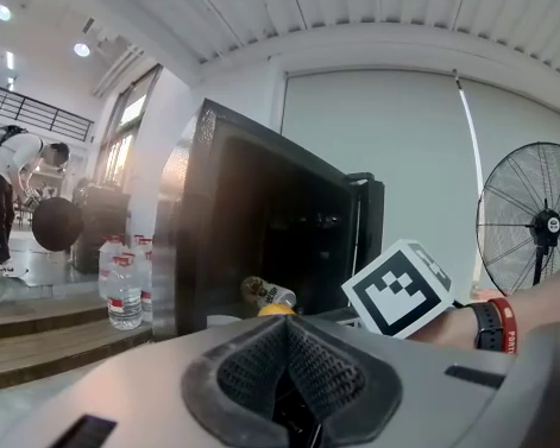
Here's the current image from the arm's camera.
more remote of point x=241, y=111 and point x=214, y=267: point x=241, y=111
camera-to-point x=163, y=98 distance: 8 feet
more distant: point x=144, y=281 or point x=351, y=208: point x=144, y=281
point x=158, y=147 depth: 7 feet
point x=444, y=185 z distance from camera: 4 feet
